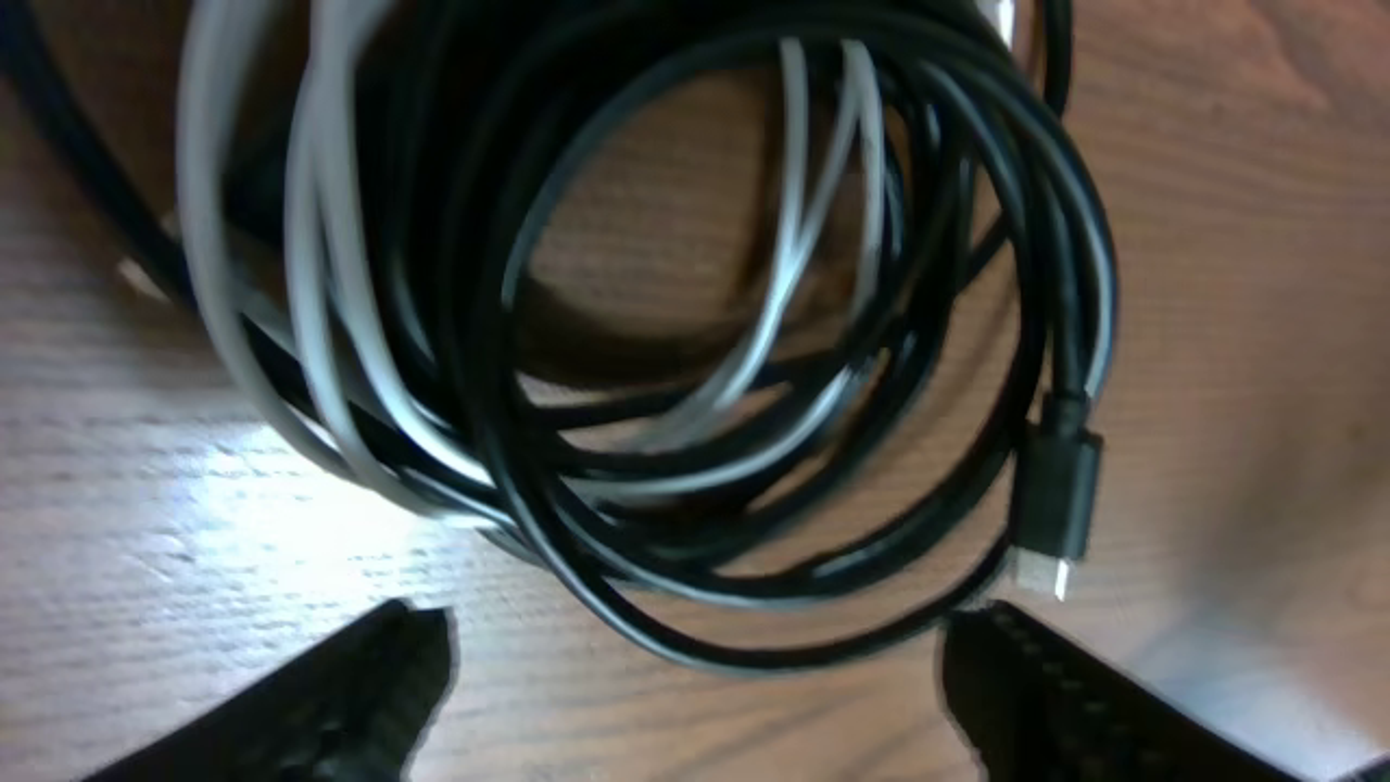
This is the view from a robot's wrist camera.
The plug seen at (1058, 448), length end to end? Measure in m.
Approx. 0.032 metres.
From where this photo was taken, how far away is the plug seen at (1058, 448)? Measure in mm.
Approx. 107 millimetres.
